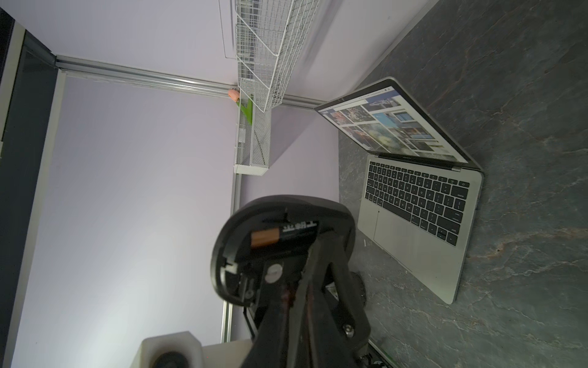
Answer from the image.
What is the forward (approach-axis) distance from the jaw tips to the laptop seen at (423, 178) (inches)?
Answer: 12.1
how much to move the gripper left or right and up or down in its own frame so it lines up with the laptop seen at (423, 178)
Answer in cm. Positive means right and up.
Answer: [+25.1, -9.4]
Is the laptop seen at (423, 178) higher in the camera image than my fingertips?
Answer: yes
